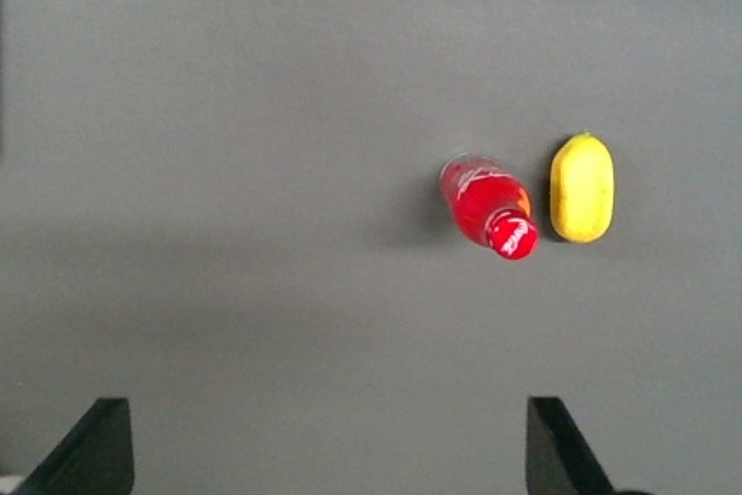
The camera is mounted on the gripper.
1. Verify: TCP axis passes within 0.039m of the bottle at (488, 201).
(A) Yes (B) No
B
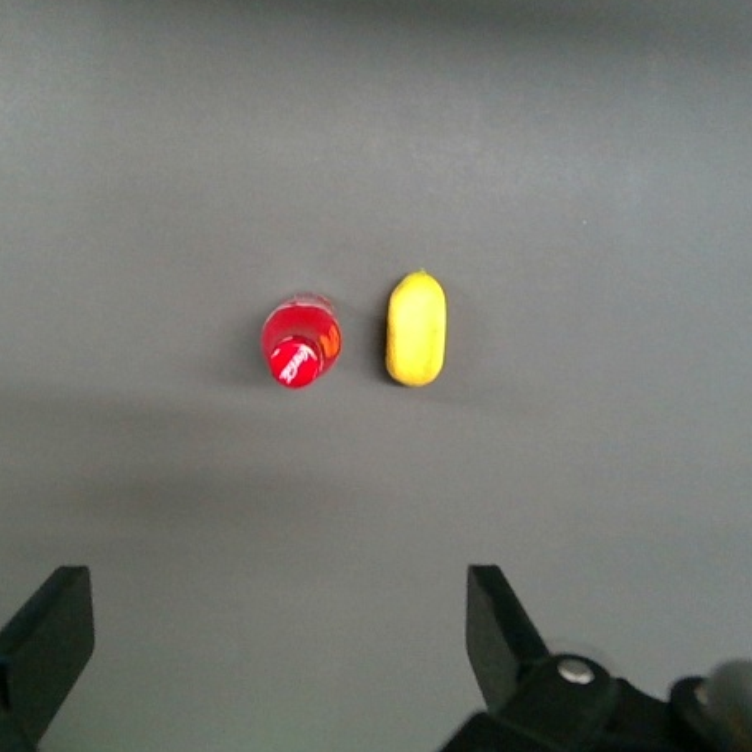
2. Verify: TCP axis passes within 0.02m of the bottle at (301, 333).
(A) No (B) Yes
A
